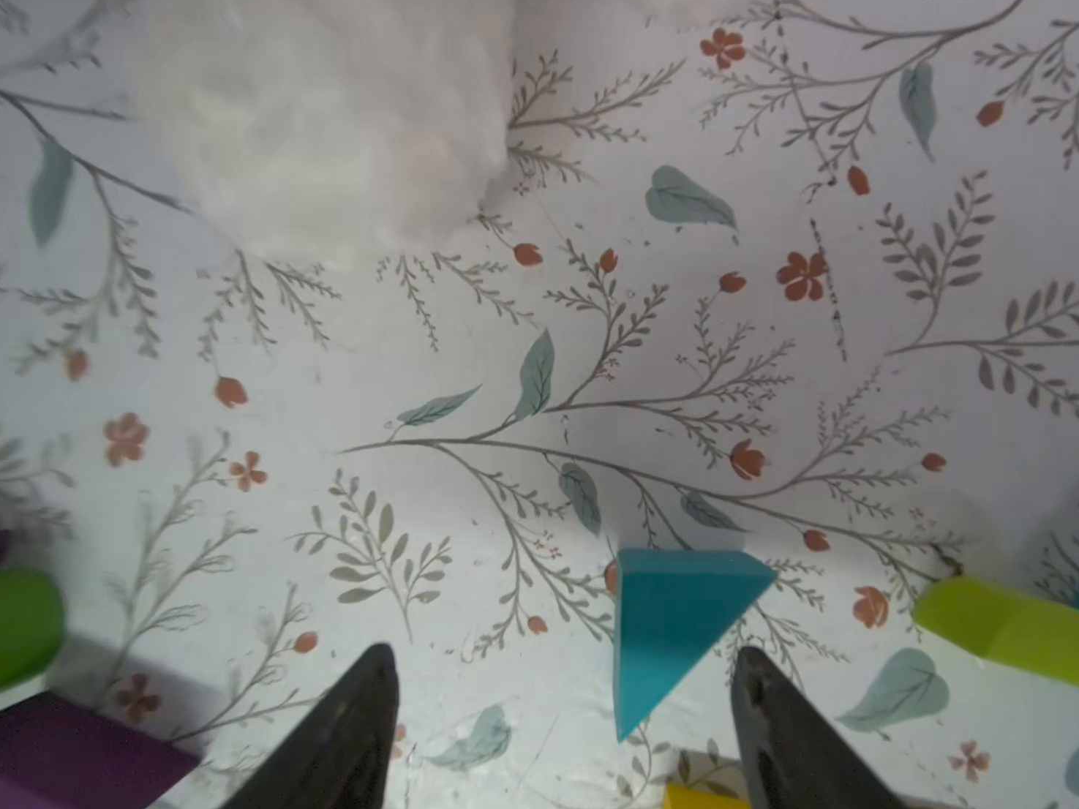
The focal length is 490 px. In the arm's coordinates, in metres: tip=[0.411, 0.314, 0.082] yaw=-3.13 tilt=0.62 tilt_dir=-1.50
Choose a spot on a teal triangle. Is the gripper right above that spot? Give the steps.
Teal triangle: pixel (674, 614)
Where the gripper would land: (576, 600)
Offset right in the picture: about 0.026 m
Offset up in the picture: about 0.003 m
Picture right, in the arm's axes = (cos(yaw), sin(yaw)) = (cos(-3.13), sin(-3.13)) = (-1.000, -0.012)
Picture up, in the arm's axes = (-sin(yaw), cos(yaw)) = (0.012, -1.000)
Move = offset right * picture right + offset up * picture up = 0.026 * (-1.000, -0.012) + 0.003 * (0.012, -1.000) = (-0.026, -0.003) m
Target = tip + move = (0.411, 0.314) + (-0.026, -0.003) = (0.385, 0.311) m
Distance to move = sqrt((-0.026)^2 + (-0.003)^2) = 0.026 m
Lined up (within 0.02 m)? 0.026 >= 0.02, so no
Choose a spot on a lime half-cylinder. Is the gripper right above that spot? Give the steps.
Lime half-cylinder: pixel (1015, 636)
Where the gripper would land: (576, 600)
Offset right in the picture: about 0.111 m
Offset up in the picture: about 0.000 m
Picture right, in the arm's axes = (cos(yaw), sin(yaw)) = (cos(-3.13), sin(-3.13)) = (-1.000, -0.012)
Picture up, in the arm's axes = (-sin(yaw), cos(yaw)) = (0.012, -1.000)
Move = offset right * picture right + offset up * picture up = 0.111 * (-1.000, -0.012) + 0.000 * (0.012, -1.000) = (-0.111, -0.001) m
Target = tip + move = (0.411, 0.314) + (-0.111, -0.001) = (0.300, 0.313) m
Distance to move = sqrt((-0.111)^2 + (-0.001)^2) = 0.111 m
Lined up (within 0.02 m)? 0.111 >= 0.02, so no
